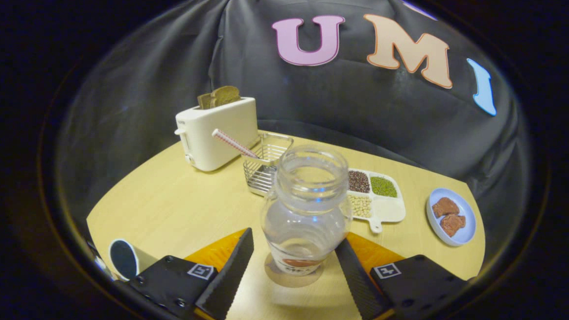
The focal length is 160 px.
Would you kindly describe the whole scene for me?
A light wooden table holds a white toaster with bread in it, a wire basket, a clear jar, a white divided tray of small pieces of food and a bowl with brown items in it. Behind the table hangs a dark cloth with large colourful letters on it. Black and yellow gripper fingers reach in from the bottom of the view.

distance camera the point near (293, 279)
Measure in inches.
5.9 inches

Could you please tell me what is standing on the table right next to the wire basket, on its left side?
A white toaster is standing to the left of the wire basket.

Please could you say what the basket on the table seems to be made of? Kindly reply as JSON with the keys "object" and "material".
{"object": "basket", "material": "metal wire"}

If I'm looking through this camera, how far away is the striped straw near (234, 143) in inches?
9.2 inches

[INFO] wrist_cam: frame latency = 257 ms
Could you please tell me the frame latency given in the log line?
The frame latency in the log line is 257 ms.

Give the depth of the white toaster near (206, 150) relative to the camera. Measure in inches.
13.5 inches

